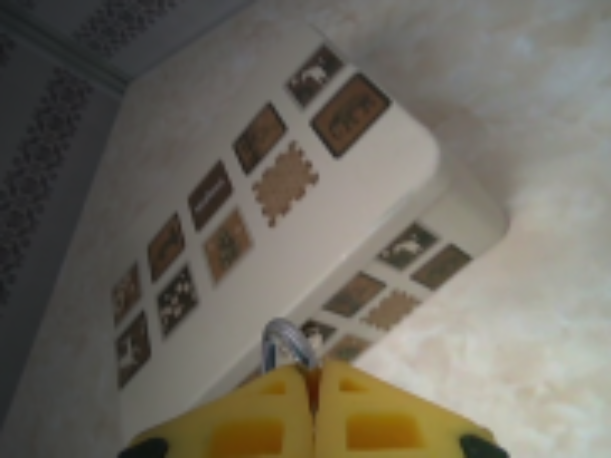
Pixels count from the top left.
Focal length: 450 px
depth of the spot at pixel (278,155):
25.9 cm.
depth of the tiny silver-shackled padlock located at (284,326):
9.5 cm.
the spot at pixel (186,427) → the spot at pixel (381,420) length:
3.0 cm.
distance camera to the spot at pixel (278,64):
29.6 cm.
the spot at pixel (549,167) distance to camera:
23.9 cm.
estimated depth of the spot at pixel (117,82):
83.1 cm.
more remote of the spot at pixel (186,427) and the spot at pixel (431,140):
The spot at pixel (431,140).
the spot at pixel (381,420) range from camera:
7.2 cm.
